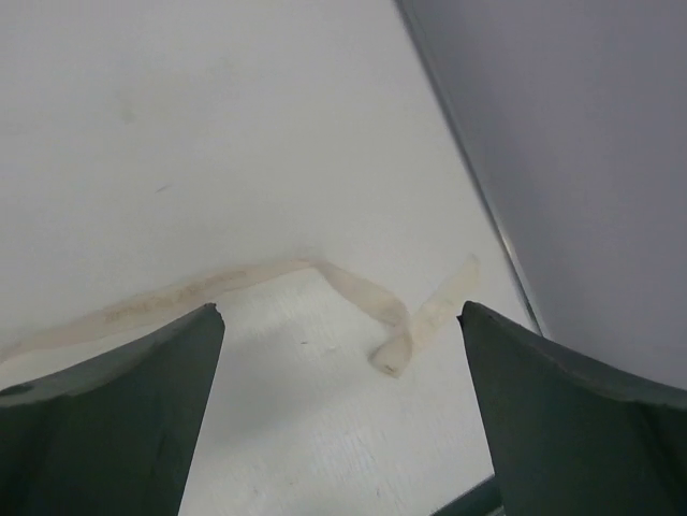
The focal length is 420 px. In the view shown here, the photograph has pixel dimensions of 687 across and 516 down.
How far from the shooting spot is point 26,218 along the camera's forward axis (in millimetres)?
317

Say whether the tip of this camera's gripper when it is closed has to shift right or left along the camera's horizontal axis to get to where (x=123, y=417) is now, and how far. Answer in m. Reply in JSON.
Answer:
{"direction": "left", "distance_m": 0.043}

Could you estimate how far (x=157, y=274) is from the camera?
1.099ft

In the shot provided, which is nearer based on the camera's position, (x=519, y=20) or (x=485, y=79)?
(x=519, y=20)

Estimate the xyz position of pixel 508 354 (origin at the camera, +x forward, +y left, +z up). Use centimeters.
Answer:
(10.7, -4.2, -2.3)

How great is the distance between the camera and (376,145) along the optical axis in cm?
41.1

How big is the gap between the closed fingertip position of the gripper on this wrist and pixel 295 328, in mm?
215

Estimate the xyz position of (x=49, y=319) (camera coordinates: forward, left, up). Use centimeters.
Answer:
(30.9, 22.0, -4.2)

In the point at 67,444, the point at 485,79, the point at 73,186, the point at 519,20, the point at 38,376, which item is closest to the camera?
the point at 67,444

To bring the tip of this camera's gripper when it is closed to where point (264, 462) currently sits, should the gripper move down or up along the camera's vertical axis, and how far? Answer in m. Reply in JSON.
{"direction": "down", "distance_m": 0.141}

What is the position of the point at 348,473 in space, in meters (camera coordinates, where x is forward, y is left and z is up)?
(0.347, -0.003, -0.175)

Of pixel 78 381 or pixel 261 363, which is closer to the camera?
pixel 78 381

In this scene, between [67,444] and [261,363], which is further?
[261,363]

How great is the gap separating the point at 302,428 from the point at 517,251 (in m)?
0.28

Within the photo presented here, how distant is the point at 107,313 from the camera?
32.0 centimetres

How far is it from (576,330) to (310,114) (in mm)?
352

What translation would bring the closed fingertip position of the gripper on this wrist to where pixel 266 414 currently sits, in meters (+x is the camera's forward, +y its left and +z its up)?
(0.189, 0.062, -0.104)

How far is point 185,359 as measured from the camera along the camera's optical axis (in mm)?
115

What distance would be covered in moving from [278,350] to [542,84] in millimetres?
326

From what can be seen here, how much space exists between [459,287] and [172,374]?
33.9 centimetres

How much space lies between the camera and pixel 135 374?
89mm

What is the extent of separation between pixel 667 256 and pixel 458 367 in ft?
0.63

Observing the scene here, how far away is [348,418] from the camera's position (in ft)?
1.17

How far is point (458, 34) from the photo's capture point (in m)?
0.42

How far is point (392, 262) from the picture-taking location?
0.39 metres

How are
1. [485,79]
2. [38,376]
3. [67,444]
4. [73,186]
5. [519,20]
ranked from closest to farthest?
[67,444] < [38,376] < [73,186] < [519,20] < [485,79]

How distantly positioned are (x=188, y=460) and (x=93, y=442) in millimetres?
51
